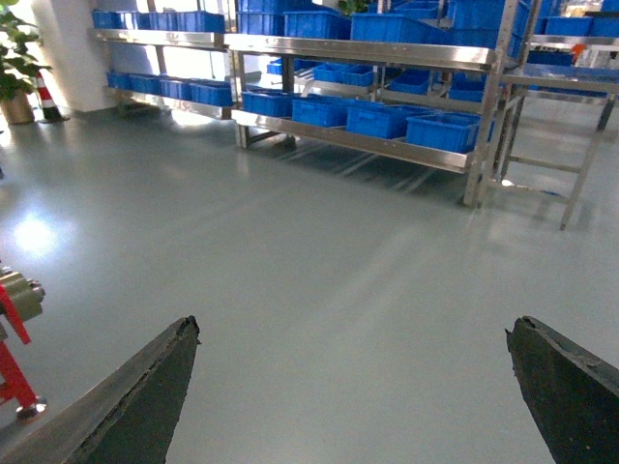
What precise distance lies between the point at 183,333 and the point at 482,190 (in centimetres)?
253.7

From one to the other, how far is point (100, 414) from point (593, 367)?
119 mm

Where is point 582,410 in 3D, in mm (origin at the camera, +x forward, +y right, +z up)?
(75, 52, -33)

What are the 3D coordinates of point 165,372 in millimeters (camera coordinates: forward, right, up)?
(81, -31, -28)

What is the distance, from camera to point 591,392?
2.87 inches

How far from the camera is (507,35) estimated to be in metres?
1.914

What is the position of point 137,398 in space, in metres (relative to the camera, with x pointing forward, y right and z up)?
(0.072, -0.033, -0.030)

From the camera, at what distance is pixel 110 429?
65 mm

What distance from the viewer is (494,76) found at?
199.6 cm

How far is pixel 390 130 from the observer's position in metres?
2.466

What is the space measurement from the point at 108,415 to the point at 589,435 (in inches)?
3.49

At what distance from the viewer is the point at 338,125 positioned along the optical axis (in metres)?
2.720

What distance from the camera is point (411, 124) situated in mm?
2300

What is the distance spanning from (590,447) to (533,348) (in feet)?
0.069

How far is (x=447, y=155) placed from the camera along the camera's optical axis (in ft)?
7.310

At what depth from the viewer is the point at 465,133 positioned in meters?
2.169
